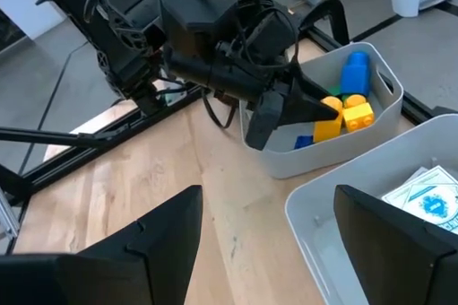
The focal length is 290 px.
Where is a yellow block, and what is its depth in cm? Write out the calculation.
Pixel: (358, 115)
Edges: (345, 121), (373, 112)
Size in pixels = sqrt((373 - 345)^2 + (121 - 112)^2) = 29 px
Actual size: about 3.3 cm
Depth = focal length * actual size / size in pixels = 290 * 3.3 / 29 = 33.0 cm
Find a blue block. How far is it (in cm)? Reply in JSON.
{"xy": [356, 74], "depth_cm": 38.7}
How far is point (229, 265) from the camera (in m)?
0.36
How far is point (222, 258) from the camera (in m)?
0.37
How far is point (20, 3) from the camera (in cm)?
442.4
